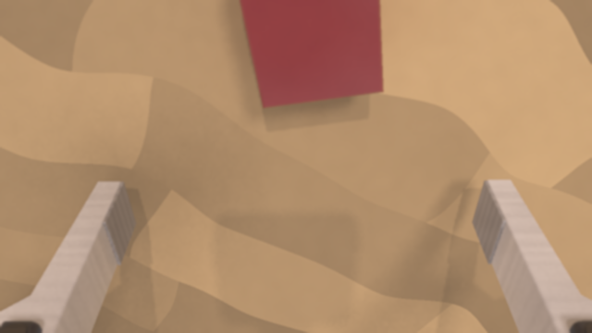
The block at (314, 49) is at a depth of 9.5 cm.
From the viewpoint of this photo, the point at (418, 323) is 18.2 cm away.
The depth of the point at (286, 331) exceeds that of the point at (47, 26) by 7.5 cm.
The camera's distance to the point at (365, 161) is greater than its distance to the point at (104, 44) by 2.2 cm.
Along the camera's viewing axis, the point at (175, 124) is 12.6 cm out.
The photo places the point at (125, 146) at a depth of 13.0 cm.
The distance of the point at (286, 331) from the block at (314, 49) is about 12.4 cm.
